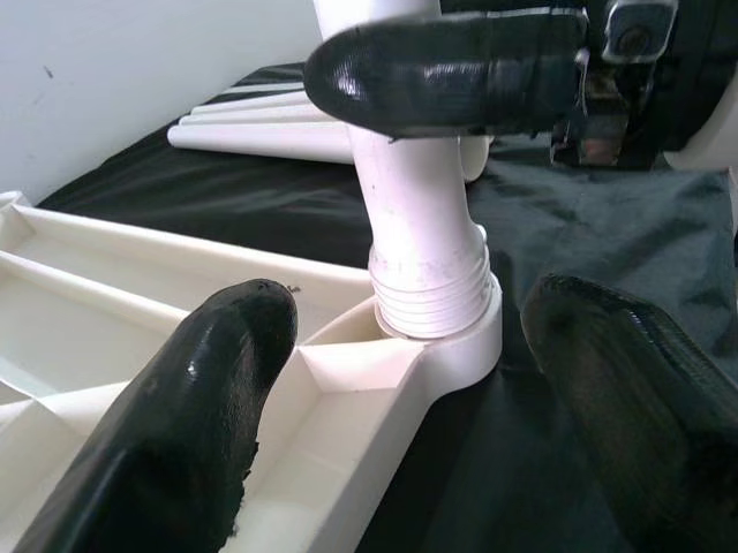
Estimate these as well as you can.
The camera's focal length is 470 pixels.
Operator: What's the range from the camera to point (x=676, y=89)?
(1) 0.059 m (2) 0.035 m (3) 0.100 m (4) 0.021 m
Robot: (3) 0.100 m
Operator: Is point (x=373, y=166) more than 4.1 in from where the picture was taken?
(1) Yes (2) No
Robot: (1) Yes
